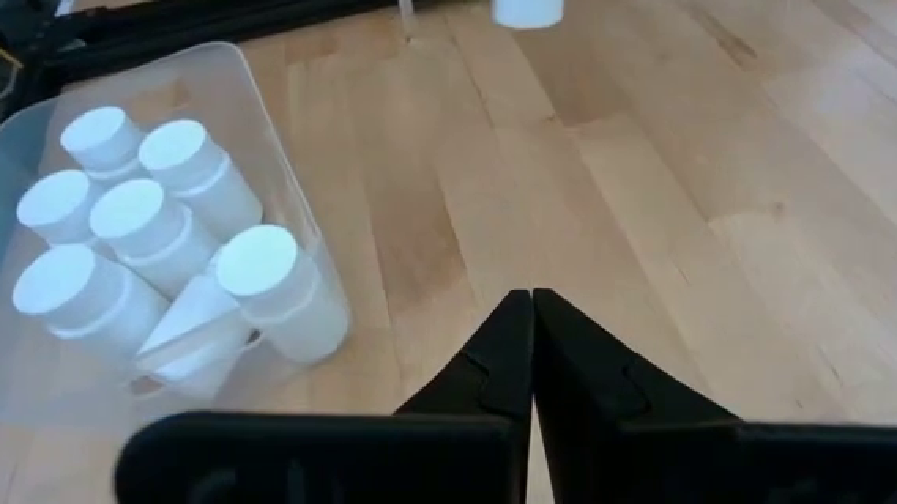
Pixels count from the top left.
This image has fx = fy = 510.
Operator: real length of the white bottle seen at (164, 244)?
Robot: Roughly 0.06 metres.
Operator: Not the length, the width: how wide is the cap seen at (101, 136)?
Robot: Roughly 0.04 metres.
